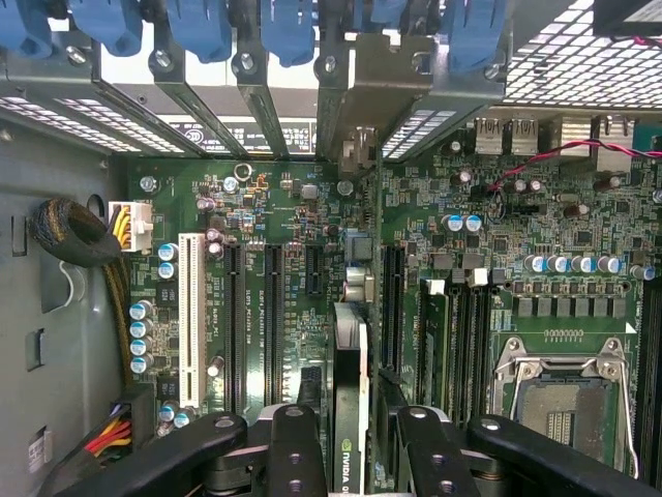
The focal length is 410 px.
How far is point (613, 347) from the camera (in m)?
0.221
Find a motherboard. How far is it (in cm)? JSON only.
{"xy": [293, 282], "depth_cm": 21.2}
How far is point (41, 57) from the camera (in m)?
0.095
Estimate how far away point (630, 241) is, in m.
0.218
